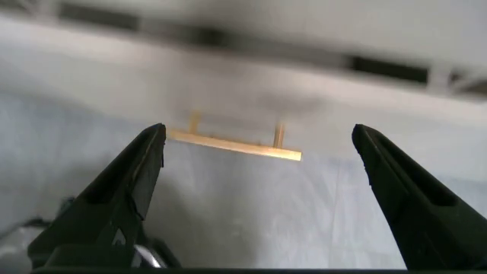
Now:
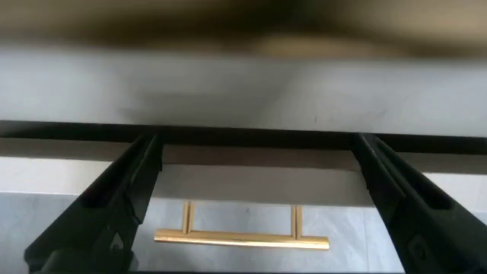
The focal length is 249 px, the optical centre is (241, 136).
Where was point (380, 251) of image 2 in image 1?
[346, 208]
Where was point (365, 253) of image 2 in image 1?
[333, 209]
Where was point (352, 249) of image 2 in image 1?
[322, 203]
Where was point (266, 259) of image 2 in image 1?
[247, 203]
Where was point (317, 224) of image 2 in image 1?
[296, 179]
